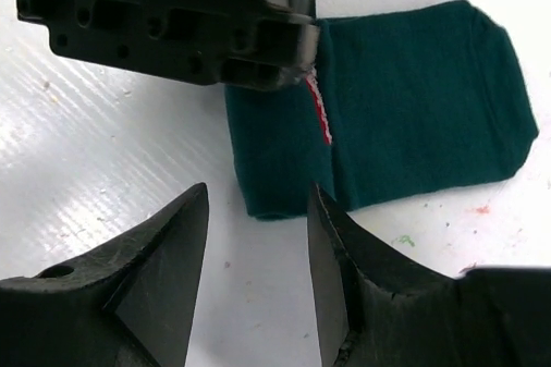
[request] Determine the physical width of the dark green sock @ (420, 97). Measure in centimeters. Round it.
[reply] Looks like 8 centimeters.
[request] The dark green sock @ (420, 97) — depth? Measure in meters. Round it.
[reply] 0.19 meters.
